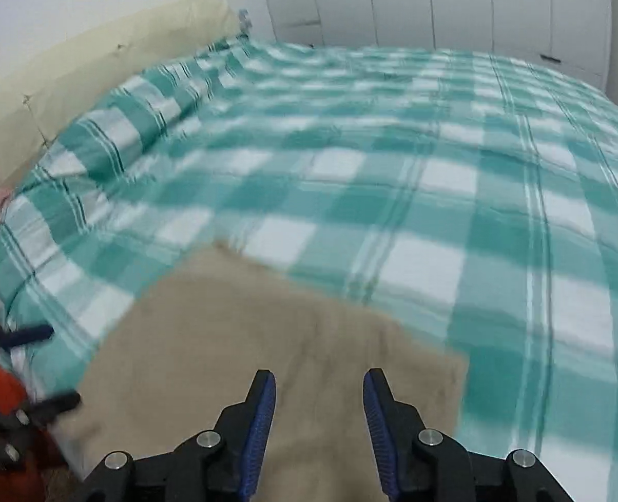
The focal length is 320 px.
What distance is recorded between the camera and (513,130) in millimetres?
483

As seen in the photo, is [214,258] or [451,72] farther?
[451,72]

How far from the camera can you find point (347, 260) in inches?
12.65

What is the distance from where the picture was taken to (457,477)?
54 mm

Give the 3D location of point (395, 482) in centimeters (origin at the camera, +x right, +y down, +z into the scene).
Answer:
(2.1, 5.5, 5.9)

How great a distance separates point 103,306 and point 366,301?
0.330 meters

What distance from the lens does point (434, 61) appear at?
98.5 centimetres

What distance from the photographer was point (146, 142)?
0.729m

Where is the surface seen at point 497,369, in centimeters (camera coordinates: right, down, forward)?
(14.7, 8.8, 20.1)

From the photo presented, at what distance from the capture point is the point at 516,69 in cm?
89.3

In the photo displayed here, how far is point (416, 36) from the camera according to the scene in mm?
1644

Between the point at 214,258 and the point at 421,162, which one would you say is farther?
the point at 421,162

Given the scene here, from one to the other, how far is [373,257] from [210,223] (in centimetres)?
24.3

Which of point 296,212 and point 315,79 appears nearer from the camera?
point 296,212

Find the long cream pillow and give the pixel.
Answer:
(72, 89)

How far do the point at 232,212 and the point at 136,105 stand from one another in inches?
22.47

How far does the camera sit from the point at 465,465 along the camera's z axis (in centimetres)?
5.7

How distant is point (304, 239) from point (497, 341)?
0.760 feet
